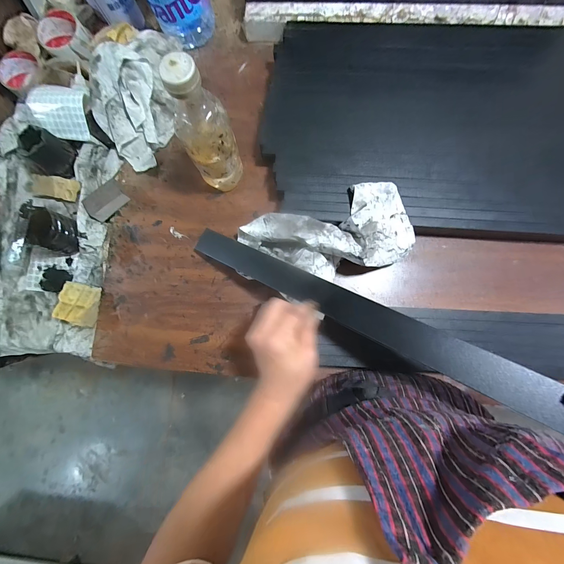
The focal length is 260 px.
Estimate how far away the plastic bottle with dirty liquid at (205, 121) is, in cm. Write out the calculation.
Edge pixels: (162, 57), (237, 184)
Real size ≈ 20.9 cm
Apparent size = √((237 - 162)² + (184 - 57)²) = 147 px
Distance from the camera = focal length · real size / apparent size = 260 · 20.9 / 147 = 37.0 cm
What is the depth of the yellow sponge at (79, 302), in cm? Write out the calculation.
Edge pixels: (55, 305), (98, 315)
Real size ≈ 7.6 cm
Apparent size = √((98 - 55)² + (315 - 305)²) = 44 px
Distance from the camera = focal length · real size / apparent size = 260 · 7.6 / 44 = 44.9 cm
